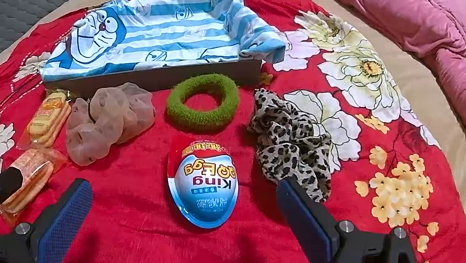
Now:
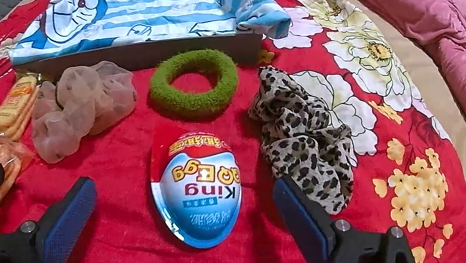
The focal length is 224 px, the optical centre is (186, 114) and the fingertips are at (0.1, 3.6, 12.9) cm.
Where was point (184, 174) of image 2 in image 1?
[192, 169]
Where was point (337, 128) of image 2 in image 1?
[317, 137]
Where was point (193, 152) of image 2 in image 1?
[200, 154]
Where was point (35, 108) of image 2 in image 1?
[68, 120]
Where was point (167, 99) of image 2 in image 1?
[181, 115]
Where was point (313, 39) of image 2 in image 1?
[310, 60]
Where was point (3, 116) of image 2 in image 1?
[36, 126]
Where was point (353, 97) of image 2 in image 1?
[340, 111]
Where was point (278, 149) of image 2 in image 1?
[267, 154]
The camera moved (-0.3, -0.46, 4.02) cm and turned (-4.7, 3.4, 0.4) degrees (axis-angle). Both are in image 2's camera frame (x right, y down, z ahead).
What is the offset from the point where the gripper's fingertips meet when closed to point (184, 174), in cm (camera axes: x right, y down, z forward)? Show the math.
Same point in image 1: (192, 169)
Lens distortion: small
With the camera's turn undone = (192, 169) rotated by (4.7, -3.4, -0.4) degrees = (179, 150)
Disparity in y = 150 - 174 = -24 px
Pixels from centre = 150 - 114 = 36 px
Depth = (focal length × move down - pixels from centre × move ahead) / disparity = (224 × (-0.46) - 36 × 4.02) / (-24) = (-103.04 - 144.72) / (-24) = -247.76 / (-24) = 10.3 cm
Right of the camera = (x - centre x) × depth / focal length = (184 - 186) × 10.3 / 224 = -0.1 cm
Down from the camera = (y - centre y) × depth / focal length = (174 - 114) × 10.3 / 224 = 2.8 cm
Offset = (right, down, depth) - fingertips = (-0.1, 2.8, 10.3) - (0.1, 3.6, 12.9) = (-0.2, -0.8, -2.6) cm
Between the fingers? maybe
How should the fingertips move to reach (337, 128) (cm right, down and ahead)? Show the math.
Same point in image 1: (317, 137)
Lens distortion: too large to triangulate
Depth ≈ 11.7 cm
Right of the camera ≈ 9.5 cm
Down from the camera ≈ 0.8 cm
Offset = (right, down, depth) - fingertips = (9.5, 0.8, 11.7) - (0.1, 3.6, 12.9) = (9.4, -2.8, -1.2) cm
Between the fingers? no
